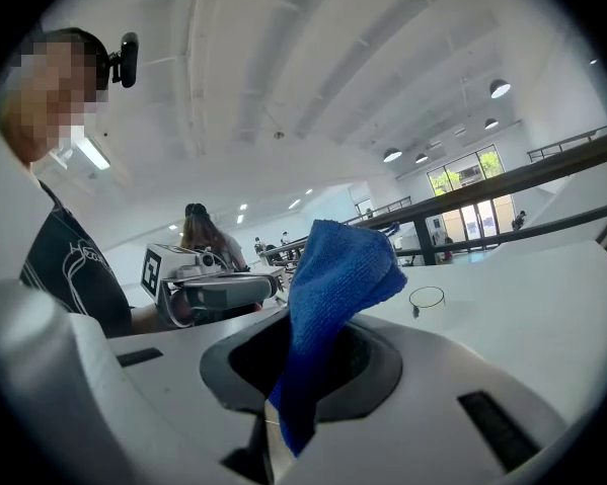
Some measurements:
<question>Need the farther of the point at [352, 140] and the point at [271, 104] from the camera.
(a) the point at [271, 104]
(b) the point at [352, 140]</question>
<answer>(b) the point at [352, 140]</answer>
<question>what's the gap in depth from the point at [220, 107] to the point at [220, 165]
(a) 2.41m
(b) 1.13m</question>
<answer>(b) 1.13m</answer>
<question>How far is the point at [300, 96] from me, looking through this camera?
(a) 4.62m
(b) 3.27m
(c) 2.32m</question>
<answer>(c) 2.32m</answer>
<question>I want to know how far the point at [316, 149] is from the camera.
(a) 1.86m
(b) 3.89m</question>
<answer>(b) 3.89m</answer>
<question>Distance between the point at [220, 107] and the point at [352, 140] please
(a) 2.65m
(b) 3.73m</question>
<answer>(b) 3.73m</answer>
